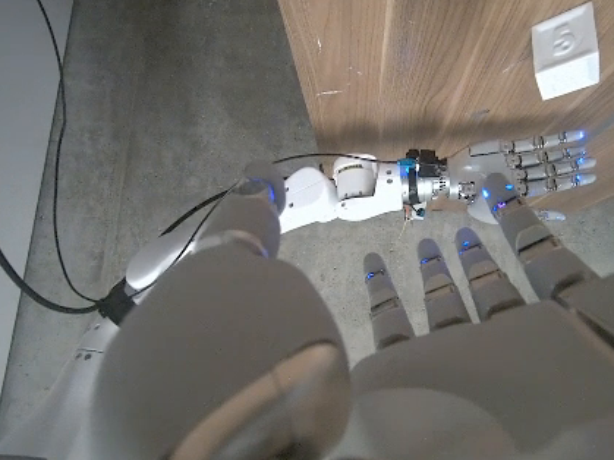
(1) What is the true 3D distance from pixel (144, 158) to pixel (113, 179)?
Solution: 0.106 m
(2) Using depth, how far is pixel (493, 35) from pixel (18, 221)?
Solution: 1.255 m
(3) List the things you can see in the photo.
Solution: There is a wooden tabletop, a white block, a white robot arm with a hand, another grey robot hand up close, black cables and a grey floor.
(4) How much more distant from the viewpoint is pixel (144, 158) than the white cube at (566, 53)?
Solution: 0.835 m
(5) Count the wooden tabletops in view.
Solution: One wooden tabletop.
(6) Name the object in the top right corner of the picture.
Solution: It is a white cube with a number 5 on its face.
